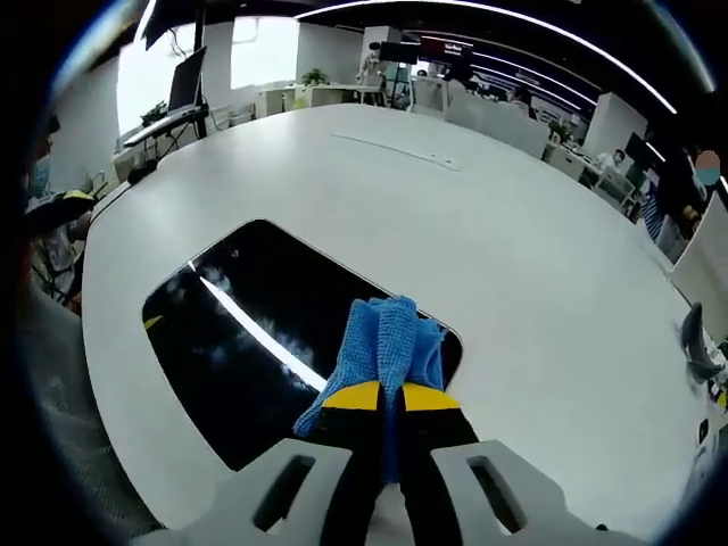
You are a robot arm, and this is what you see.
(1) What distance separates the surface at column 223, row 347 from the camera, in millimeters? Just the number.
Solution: 127
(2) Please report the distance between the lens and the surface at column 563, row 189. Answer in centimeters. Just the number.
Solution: 49.1
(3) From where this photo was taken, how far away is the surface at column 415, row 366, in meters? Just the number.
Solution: 0.111
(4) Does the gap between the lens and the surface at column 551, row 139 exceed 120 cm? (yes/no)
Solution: Yes
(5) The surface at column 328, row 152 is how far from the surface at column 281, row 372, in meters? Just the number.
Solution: 0.379
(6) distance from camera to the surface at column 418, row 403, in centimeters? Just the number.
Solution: 8.5
